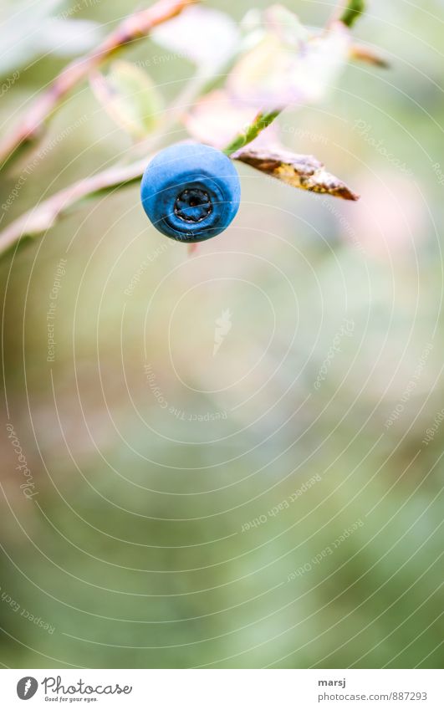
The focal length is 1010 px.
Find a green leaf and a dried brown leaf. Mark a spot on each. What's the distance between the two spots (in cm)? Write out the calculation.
Green leaf: pixel (129, 98), depth: about 10.1 cm
Dried brown leaf: pixel (296, 171), depth: about 7.9 cm
Gap across the image: about 1.9 cm
Depth gap = 10.1 - 7.9 = 2.2 cm
Distance = sqrt(gap across the image^2 + depth gap^2) = sqrt(1.9^2 + 2.2^2) = 2.9 cm
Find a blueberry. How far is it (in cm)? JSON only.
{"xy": [191, 191], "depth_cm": 7.9}
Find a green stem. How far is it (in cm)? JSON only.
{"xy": [252, 130], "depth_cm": 7.3}
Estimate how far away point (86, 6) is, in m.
0.145
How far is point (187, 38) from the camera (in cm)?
11.5
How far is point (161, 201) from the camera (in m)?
0.079
